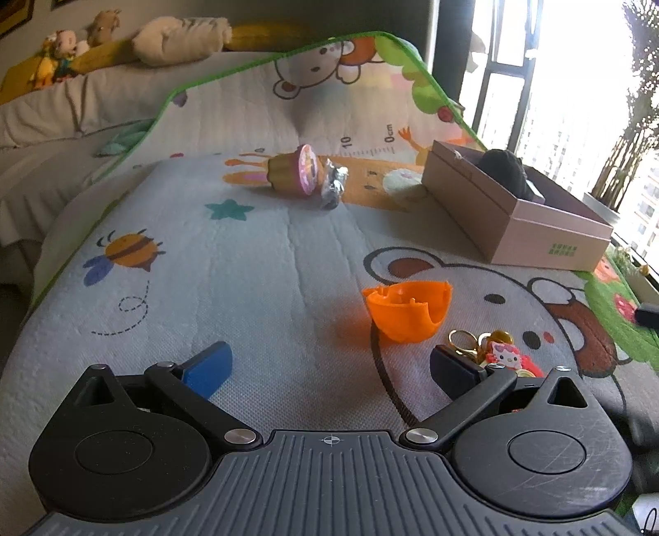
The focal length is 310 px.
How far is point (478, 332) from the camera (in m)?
0.188
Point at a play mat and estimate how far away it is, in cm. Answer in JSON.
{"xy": [246, 263], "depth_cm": 21.1}
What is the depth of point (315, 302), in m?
0.193
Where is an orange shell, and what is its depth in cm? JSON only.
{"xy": [406, 313], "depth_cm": 15.1}
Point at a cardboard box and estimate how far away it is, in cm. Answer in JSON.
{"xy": [514, 210], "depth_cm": 22.5}
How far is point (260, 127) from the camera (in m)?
0.652
